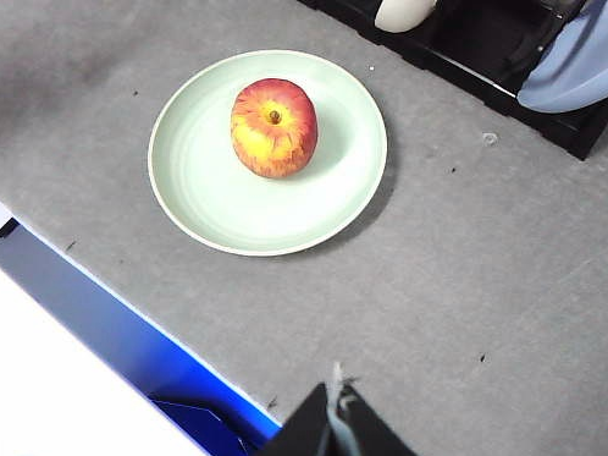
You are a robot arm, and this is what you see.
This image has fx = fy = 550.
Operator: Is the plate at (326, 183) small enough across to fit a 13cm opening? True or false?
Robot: False
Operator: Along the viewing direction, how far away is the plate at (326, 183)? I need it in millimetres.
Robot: 466mm
